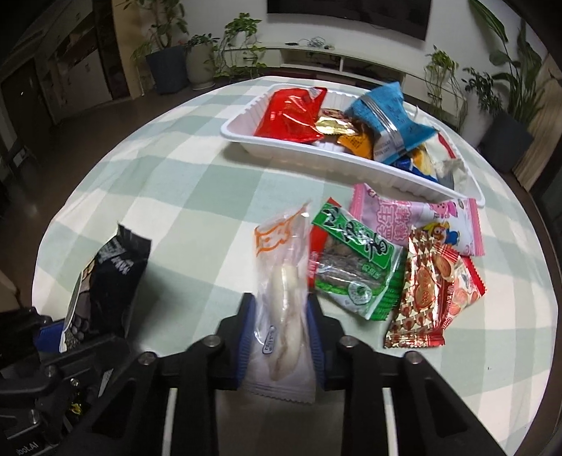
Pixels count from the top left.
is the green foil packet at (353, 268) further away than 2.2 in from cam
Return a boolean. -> true
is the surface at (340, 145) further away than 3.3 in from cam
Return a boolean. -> true
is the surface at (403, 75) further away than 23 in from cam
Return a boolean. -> true
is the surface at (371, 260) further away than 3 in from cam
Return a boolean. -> true
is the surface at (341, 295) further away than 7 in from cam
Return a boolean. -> false
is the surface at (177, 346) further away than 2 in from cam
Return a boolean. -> true
